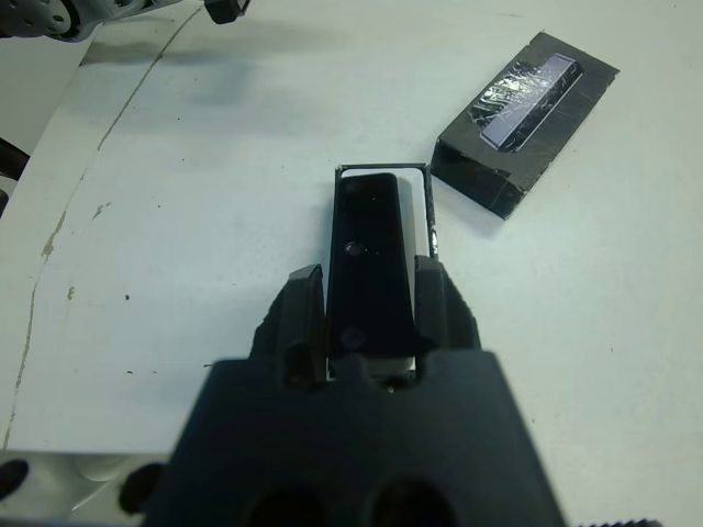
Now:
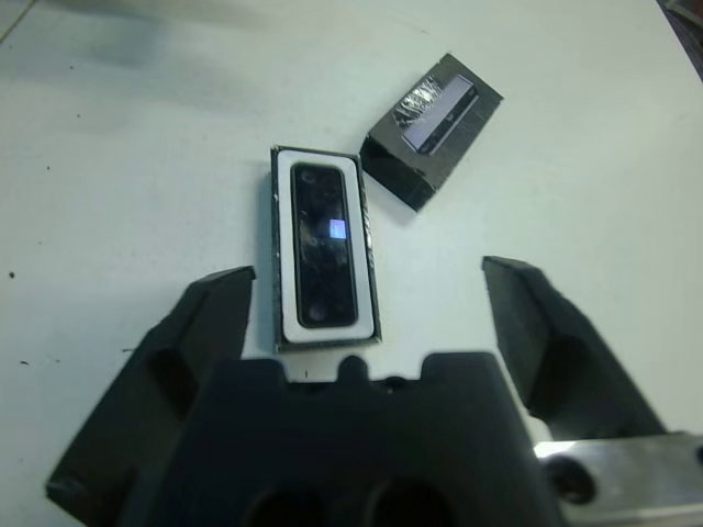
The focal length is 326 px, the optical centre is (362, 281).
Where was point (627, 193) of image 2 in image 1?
out of view
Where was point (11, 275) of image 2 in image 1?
[127, 297]
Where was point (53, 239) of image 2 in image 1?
[159, 266]
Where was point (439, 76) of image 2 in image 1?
[530, 59]
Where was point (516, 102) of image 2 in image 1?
[641, 73]
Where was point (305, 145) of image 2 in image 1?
[373, 160]
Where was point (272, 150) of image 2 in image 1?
[337, 170]
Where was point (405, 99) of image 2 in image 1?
[486, 92]
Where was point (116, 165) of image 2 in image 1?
[210, 199]
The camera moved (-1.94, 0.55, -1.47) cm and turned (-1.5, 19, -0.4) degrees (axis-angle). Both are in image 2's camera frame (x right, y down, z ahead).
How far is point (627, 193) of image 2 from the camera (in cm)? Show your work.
In image 1: out of view, so can't triangulate
Depth ≈ 28.2 cm
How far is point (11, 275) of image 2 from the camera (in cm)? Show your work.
In image 1: (127, 297)
Lens distortion: too large to triangulate
Depth ≈ 13.1 cm
